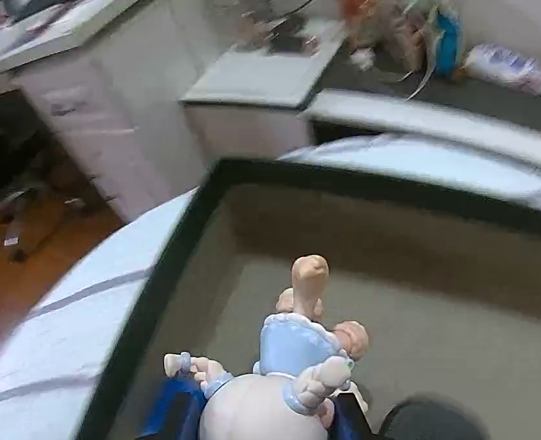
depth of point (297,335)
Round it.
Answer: 12 cm.
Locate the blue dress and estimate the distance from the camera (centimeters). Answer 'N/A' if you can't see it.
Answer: (292,340), 12 cm
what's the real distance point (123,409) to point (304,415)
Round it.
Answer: 9 cm.
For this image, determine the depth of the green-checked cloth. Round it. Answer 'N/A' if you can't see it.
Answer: N/A
